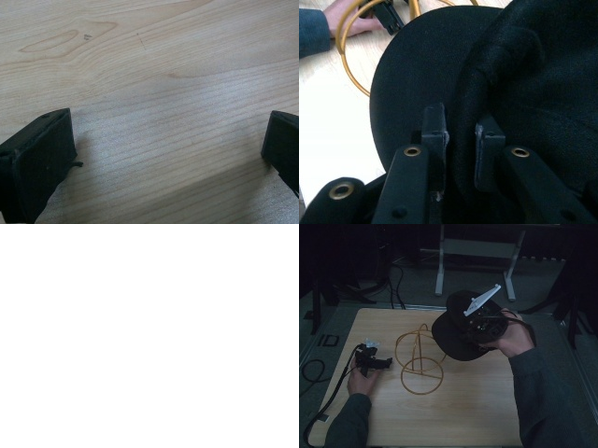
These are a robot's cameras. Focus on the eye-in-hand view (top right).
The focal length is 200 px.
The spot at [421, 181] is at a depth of 6cm.
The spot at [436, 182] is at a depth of 8cm.
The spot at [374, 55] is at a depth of 41cm.
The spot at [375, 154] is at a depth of 36cm.
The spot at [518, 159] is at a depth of 7cm.
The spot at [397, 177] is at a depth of 6cm.
